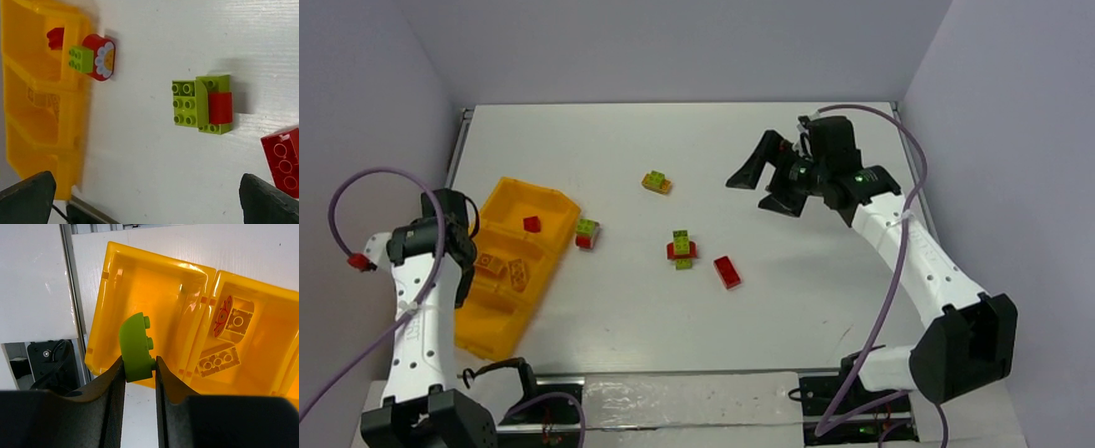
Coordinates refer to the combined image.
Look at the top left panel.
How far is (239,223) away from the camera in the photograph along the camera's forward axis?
1.241 ft

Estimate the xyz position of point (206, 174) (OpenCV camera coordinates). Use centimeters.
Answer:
(7.1, 7.9, 40.4)

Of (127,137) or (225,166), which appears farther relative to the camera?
(127,137)

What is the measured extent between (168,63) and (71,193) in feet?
1.226

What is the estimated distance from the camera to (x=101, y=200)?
61.0 cm

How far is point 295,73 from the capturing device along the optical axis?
0.302m

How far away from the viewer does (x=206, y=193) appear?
1.345ft

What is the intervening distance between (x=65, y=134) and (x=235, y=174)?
12.81 inches

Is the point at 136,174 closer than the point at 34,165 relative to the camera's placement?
Yes

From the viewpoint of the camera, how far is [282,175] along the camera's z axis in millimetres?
305

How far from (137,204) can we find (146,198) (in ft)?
0.106

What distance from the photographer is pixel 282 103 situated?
0.315 metres

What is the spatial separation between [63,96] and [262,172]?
34.4 cm

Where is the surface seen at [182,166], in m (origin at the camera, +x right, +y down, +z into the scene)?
(0.045, 0.074, 0.433)

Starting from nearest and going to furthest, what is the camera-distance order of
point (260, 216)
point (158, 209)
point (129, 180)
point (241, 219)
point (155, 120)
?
point (260, 216)
point (241, 219)
point (155, 120)
point (158, 209)
point (129, 180)

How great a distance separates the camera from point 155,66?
17.18 inches

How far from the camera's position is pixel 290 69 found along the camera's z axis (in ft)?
0.999

